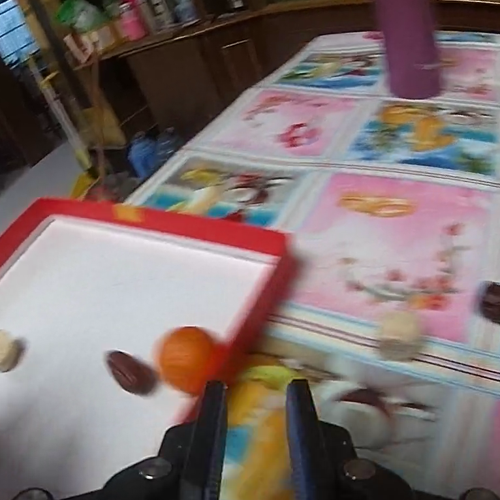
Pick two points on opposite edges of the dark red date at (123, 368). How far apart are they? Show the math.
Physical span ≈ 3.2 cm
Edge pixels: (104, 356), (155, 390)
Span in pixels = √((155 − 104)² + (390 − 356)²) = 61 px
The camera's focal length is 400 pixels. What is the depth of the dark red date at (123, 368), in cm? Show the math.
Distance = focal length × physical span ÷ span in pixels = 400 × 3.2 ÷ 61 = 21.0 cm
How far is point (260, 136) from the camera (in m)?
0.369
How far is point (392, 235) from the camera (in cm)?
23.9
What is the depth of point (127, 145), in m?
1.974
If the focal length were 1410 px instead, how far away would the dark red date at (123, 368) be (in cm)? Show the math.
Distance = focal length × physical span ÷ span in pixels = 1410 × 3.2 ÷ 61 = 74.0 cm
